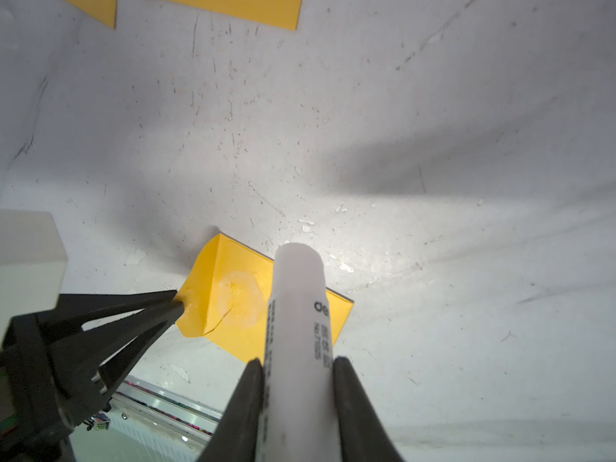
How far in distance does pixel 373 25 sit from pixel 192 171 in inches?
5.61

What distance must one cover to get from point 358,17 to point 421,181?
82mm

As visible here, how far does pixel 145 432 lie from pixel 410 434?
1.228ft

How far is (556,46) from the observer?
109mm

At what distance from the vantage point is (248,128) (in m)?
0.16

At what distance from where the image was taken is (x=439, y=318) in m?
0.17

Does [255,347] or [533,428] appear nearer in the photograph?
[533,428]

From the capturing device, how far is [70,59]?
18.9cm

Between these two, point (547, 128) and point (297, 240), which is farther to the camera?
point (297, 240)

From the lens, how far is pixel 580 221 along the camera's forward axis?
5.01 inches

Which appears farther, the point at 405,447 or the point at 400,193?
the point at 405,447

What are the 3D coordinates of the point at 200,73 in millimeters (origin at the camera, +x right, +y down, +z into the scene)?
(-69, -94, 160)

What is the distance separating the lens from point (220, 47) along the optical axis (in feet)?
0.49

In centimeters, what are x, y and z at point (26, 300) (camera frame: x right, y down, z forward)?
(-10.7, 2.5, 9.4)

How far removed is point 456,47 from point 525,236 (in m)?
0.09

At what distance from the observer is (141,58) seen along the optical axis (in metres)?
0.17

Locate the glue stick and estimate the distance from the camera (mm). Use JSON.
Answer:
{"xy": [296, 304], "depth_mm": 93}

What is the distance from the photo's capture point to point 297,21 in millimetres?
134
